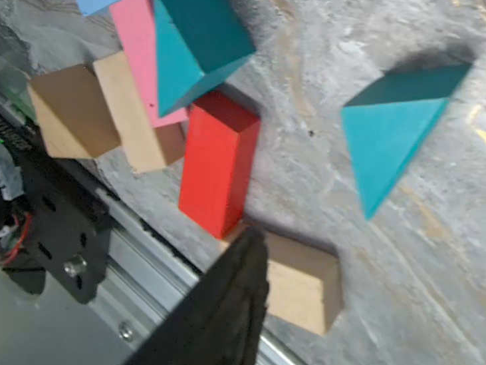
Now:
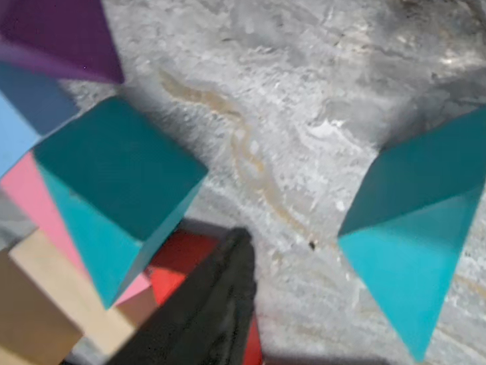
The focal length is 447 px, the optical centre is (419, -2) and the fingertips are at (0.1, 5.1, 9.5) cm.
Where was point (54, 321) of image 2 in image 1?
[105, 126]
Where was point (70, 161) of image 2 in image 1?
[171, 4]
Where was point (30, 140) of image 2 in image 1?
out of view
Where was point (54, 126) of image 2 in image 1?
out of view
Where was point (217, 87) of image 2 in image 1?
out of view
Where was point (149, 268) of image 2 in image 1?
[192, 105]
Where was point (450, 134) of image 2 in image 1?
[437, 75]
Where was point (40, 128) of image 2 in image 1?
out of view
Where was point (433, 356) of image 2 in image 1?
[372, 253]
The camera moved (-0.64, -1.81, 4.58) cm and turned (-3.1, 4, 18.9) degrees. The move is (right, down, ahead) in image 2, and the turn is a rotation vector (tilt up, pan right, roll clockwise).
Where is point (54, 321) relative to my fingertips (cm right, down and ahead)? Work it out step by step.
Match in image 1: (105, 126)
Lens distortion: small, but non-square pixels can throw off triangulation
Depth ≈ 17.7 cm
Right of the camera ≈ -14.4 cm
Down from the camera ≈ 12.0 cm
From the fingertips = (right, down, depth) - fingertips = (-14.4, 12.0, 17.7) - (0.1, 5.1, 9.5) = (-14.5, 6.9, 8.2) cm
Is that point where the fingertips would close? no
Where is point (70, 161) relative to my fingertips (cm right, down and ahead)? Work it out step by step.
Match in image 1: (171, 4)
Lens distortion: small, but non-square pixels can throw off triangulation
Depth ≈ 13.3 cm
Right of the camera ≈ -10.4 cm
Down from the camera ≈ 4.5 cm
From the fingertips = (right, down, depth) - fingertips = (-10.4, 4.5, 13.3) - (0.1, 5.1, 9.5) = (-10.5, -0.6, 3.8) cm
Is that point where the fingertips would close? no
